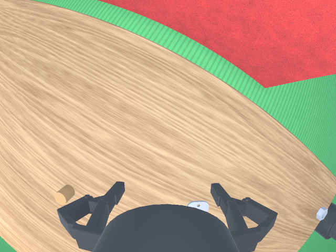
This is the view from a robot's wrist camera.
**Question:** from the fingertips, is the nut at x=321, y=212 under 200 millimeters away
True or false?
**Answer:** false

